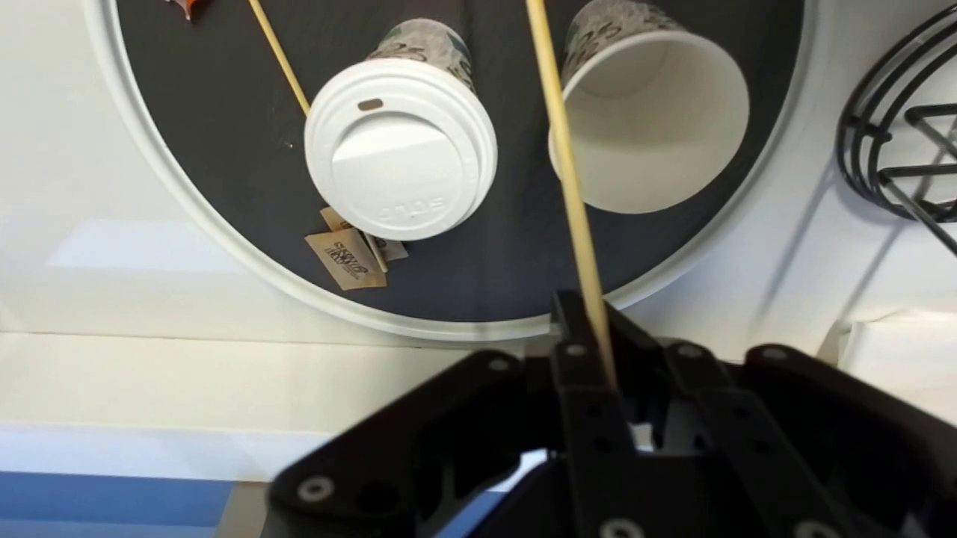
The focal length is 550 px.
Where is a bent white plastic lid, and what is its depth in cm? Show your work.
Location: (400, 133)
Edges: (305, 149), (496, 149)
Size in the image = 496 - 305 = 191 px
True size ≈ 9.0 cm
Depth = focal length × true size / size in the image = 550 × 9.0 / 191 = 25.9 cm
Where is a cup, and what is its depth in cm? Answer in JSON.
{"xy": [653, 81], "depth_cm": 32.9}
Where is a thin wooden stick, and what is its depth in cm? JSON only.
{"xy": [294, 81], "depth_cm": 35.5}
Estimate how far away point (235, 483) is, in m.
0.581
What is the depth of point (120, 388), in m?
0.532
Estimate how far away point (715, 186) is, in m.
0.401
